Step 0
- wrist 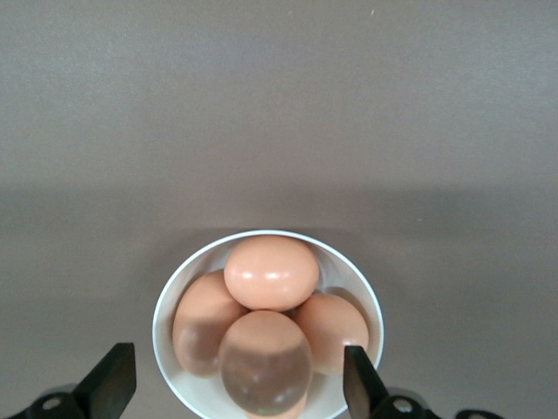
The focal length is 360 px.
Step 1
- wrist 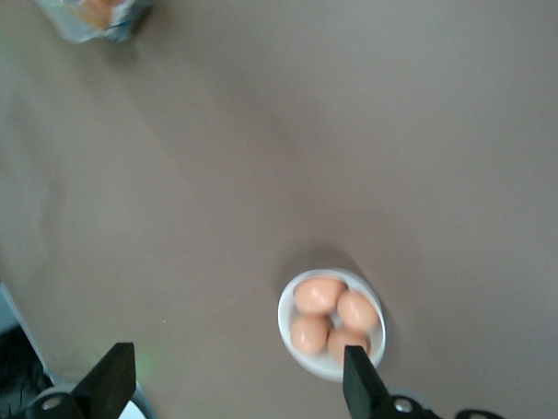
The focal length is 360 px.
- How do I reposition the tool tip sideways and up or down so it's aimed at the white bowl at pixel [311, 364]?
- Right: 6.5 centimeters; down: 12.7 centimeters
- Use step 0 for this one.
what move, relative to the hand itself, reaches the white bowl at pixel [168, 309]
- Left: 4.2 centimeters; up: 0.9 centimeters; forward: 3.0 centimeters
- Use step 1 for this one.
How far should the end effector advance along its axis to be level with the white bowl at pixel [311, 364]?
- 22.4 centimeters
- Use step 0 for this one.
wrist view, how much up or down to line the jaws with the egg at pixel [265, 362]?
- Down: 0.3 centimeters
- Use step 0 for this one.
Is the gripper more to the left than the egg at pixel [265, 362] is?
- Yes
